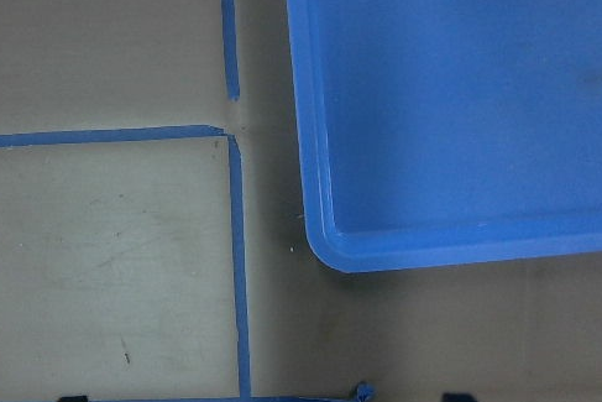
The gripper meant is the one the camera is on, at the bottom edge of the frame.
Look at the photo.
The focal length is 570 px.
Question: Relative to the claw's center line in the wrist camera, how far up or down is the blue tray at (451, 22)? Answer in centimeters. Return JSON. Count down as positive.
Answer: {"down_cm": -15.8}

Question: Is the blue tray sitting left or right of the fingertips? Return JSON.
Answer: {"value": "right"}

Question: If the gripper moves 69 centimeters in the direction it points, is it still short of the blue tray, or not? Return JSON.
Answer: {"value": false}

